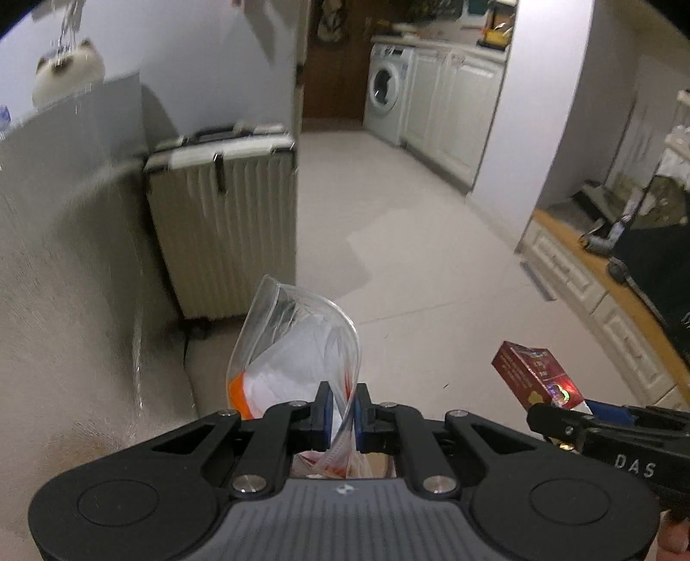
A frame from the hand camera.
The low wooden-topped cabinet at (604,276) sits 0.950 m from the camera.
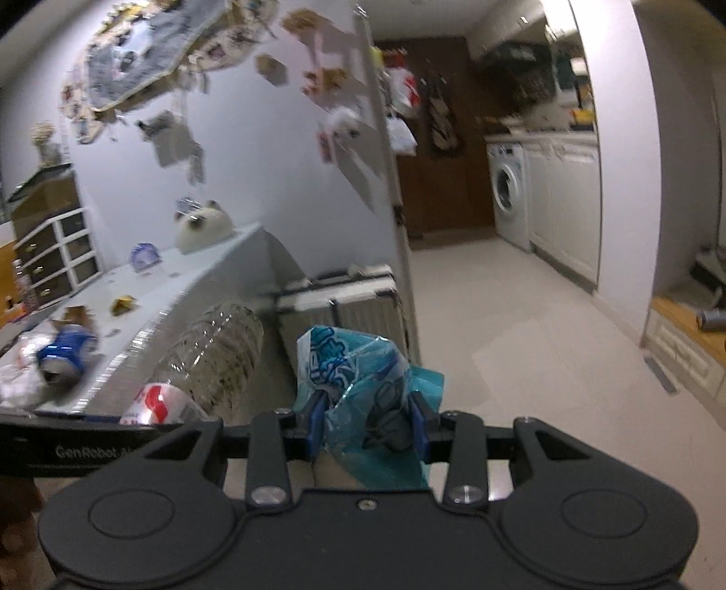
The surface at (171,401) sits 0.176 m from the camera.
